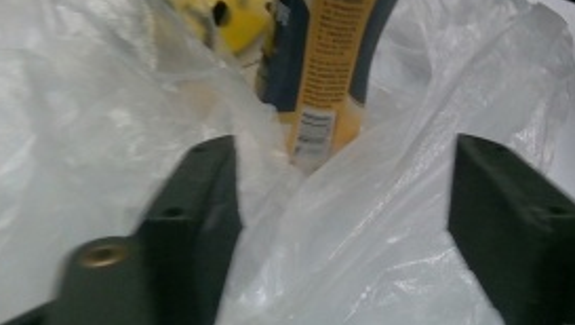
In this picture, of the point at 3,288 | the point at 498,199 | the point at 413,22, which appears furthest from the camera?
the point at 413,22

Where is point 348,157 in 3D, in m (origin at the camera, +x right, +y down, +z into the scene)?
(0.032, -0.003, 0.241)

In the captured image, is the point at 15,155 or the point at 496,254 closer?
the point at 496,254

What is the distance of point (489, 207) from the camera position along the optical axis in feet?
0.267

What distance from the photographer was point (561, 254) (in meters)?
0.068

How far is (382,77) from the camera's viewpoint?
310 millimetres

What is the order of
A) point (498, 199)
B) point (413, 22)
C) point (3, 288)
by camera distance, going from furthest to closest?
point (413, 22)
point (3, 288)
point (498, 199)

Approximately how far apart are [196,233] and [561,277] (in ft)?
0.185

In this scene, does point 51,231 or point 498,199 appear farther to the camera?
point 51,231

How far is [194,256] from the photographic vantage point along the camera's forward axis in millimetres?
72

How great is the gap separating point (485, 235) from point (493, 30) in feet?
1.151

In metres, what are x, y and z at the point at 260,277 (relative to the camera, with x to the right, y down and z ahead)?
(-0.011, 0.047, 0.191)

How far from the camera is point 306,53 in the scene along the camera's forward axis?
0.624ft

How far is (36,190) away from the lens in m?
0.194

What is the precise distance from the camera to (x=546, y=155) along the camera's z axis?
27.6 centimetres

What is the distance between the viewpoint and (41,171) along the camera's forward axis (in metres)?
0.199

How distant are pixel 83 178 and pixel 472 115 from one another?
0.765ft

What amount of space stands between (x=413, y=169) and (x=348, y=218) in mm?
55

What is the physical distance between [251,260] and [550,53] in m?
0.319

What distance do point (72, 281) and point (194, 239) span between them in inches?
0.69

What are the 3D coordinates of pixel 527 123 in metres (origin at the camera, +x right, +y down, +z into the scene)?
(0.159, -0.026, 0.296)

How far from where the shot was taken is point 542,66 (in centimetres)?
35.0

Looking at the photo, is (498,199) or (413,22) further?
(413,22)
